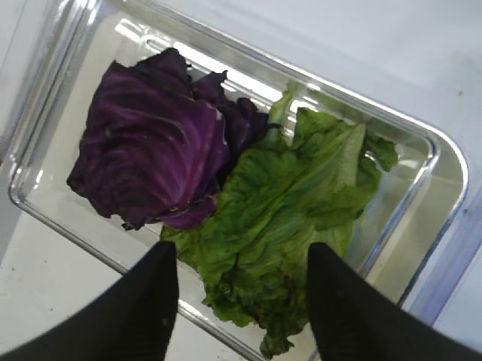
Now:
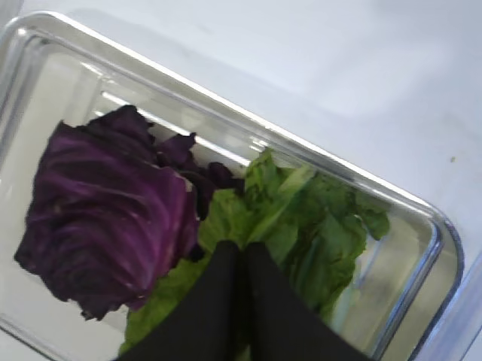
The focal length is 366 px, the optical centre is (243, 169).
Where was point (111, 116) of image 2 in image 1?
[156, 58]
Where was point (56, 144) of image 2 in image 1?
[109, 79]
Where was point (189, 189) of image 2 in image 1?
[219, 118]
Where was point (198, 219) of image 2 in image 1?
[225, 143]
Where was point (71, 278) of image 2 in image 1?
[116, 194]
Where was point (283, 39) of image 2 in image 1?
out of view
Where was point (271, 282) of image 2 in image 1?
on the gripper
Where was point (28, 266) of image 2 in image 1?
[78, 190]
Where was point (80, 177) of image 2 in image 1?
[128, 104]
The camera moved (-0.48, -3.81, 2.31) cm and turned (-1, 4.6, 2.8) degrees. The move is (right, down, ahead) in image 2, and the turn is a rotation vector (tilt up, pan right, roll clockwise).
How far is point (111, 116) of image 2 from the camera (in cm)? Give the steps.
In image 1: (156, 58)
Lens distortion: small
With the camera's turn undone = (156, 58) rotated by (1, -4.6, -2.8) degrees = (118, 54)
Parallax in y = 54 - 116 = -62 px
Pixels from centre = 54 - 169 = -115 px
Depth = (focal length * move down - pixels from centre * move ahead) / parallax = (366 * (-3.81) - (-115) * 2.31) / (-62) = (-1394.46 - (-265.65)) / (-62) = -1128.81 / (-62) = 18.2 cm
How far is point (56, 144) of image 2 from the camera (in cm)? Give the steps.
In image 1: (109, 79)
Lens distortion: small
With the camera's turn undone = (109, 79) rotated by (1, -4.6, -2.8) degrees = (69, 77)
Parallax in y = 77 - 144 = -67 px
Pixels from centre = 77 - 169 = -92 px
Depth = (focal length * move down - pixels from centre * move ahead) / parallax = (366 * (-3.81) - (-92) * 2.31) / (-67) = (-1394.46 - (-212.52)) / (-67) = -1181.94 / (-67) = 17.6 cm
